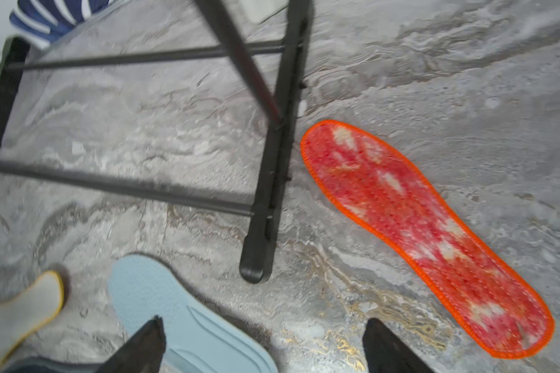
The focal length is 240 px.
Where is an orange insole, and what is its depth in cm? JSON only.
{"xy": [369, 180], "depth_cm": 23.5}
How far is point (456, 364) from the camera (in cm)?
19.4
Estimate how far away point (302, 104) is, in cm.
27.9
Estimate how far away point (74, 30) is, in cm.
46.1
